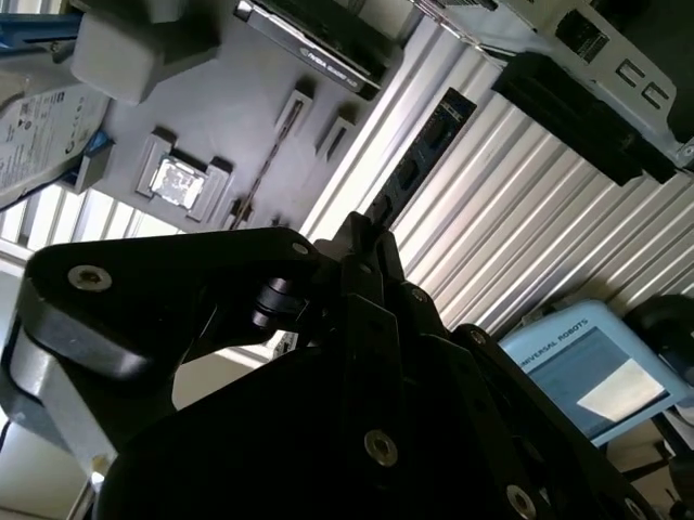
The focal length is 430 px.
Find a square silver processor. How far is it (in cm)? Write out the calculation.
Pixel: (177, 183)
Endpoints: (156, 172), (198, 193)
Apparent size = sqrt((198 - 156)^2 + (193 - 172)^2) = 47 px
Physical size ≈ 3.5 cm
Distance = focal length * physical size / apparent size = 430 * 3.5 / 47 = 32.0 cm
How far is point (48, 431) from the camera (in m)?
0.075
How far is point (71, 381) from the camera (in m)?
0.065
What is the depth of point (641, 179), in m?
0.363
